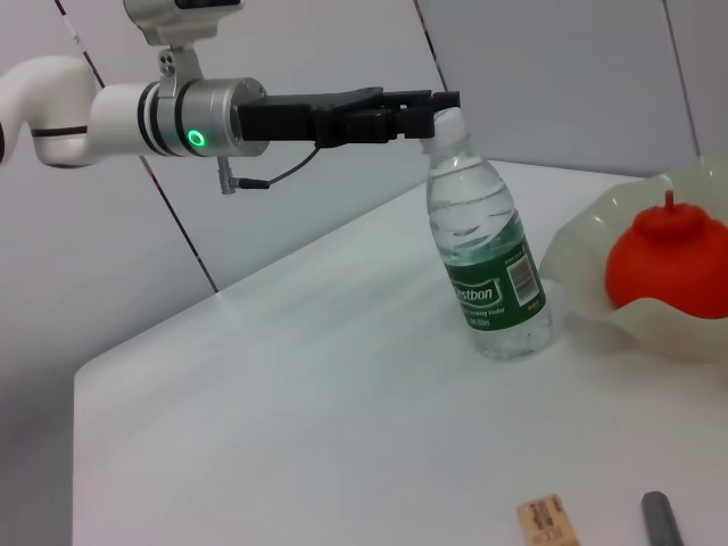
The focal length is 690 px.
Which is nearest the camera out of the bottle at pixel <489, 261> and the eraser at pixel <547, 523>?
The eraser.

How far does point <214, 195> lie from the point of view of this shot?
Roughly 88.2 centimeters.

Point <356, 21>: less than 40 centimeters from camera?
No.

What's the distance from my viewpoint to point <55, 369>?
Roughly 85.7 centimeters.

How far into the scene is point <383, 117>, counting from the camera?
Roughly 43.2 centimeters.

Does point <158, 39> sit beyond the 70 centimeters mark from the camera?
No.

